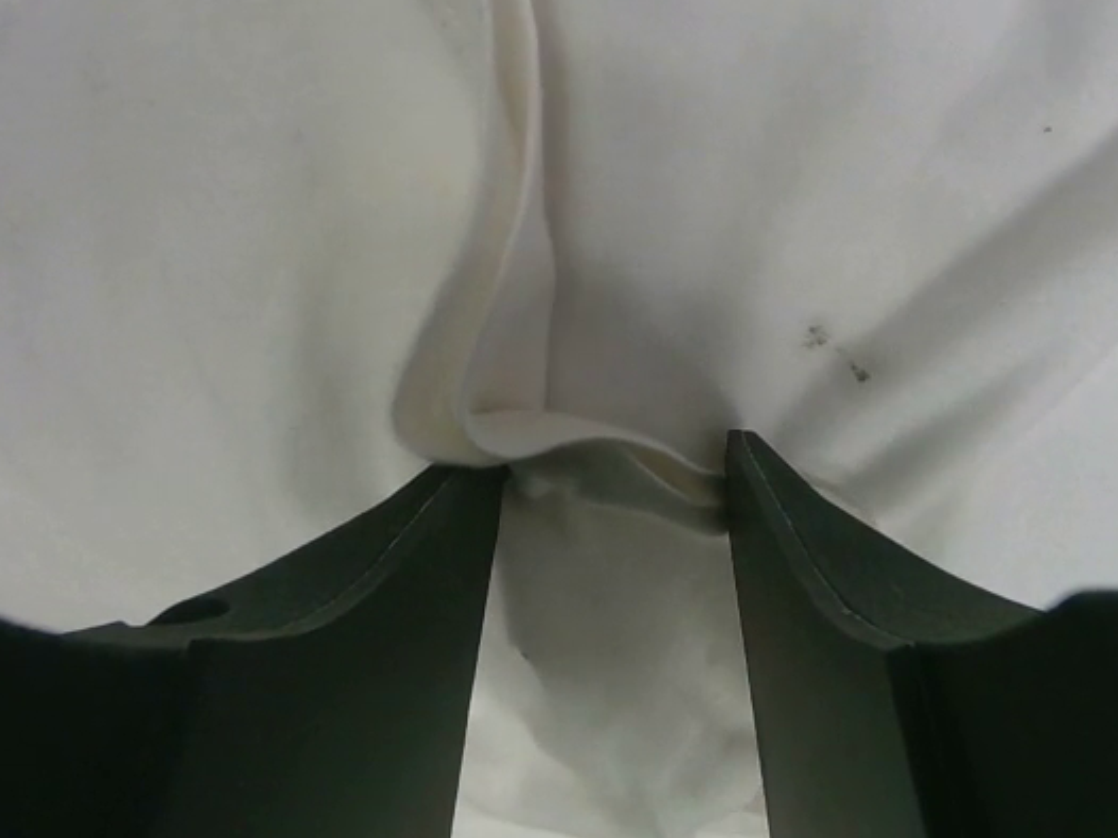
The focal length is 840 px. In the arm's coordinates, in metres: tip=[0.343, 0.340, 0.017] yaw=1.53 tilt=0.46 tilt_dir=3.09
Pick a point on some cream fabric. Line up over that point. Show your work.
Cream fabric: pixel (564, 154)
Spot straight below the gripper: (609, 450)
Offset right in the image ≈ -0.005 m
Offset up in the image ≈ 0.053 m
Image right, in the arm's axes = (cos(yaw), sin(yaw)) = (cos(1.53), sin(1.53)) = (0.041, 0.999)
Image up, in the arm's axes = (-sin(yaw), cos(yaw)) = (-0.999, 0.041)
Move = offset right × image right + offset up × image up = -0.005 × (0.041, 0.999) + 0.053 × (-0.999, 0.041) = (-0.053, -0.003) m
Target = tip + move = (0.343, 0.340) + (-0.053, -0.003) = (0.290, 0.337) m
Length of the move = √((-0.053)² + (-0.003)²) = 0.053 m
Lined up before the move (within 0.02 m)? 0.053 ≥ 0.02, so no
